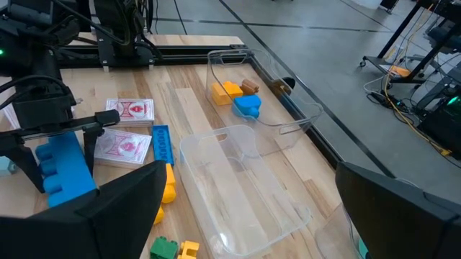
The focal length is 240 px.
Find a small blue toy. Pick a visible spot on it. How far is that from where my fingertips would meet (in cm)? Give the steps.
Where the fingertips would meet: at (253, 170), depth ≈ 10.9 cm
Small blue toy: at (160, 132), depth ≈ 46.0 cm
Ahead = object depth - fingertip depth = 46.0 - 10.9 = 35.1 cm
Right of the fingertips ≈ -14.6 cm
Down from the fingertips ≈ -1.4 cm
Straight-line distance = sqrt(ahead^2 + right^2 + down^2) = sqrt(35.1^2 + (-14.6)^2 + (-1.4)^2) = 38.0 cm
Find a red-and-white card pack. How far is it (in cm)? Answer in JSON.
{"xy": [122, 147], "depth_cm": 41.1}
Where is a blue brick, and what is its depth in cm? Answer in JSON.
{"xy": [68, 180], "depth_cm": 33.6}
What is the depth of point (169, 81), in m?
0.604
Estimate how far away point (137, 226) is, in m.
0.082
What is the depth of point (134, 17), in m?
0.509
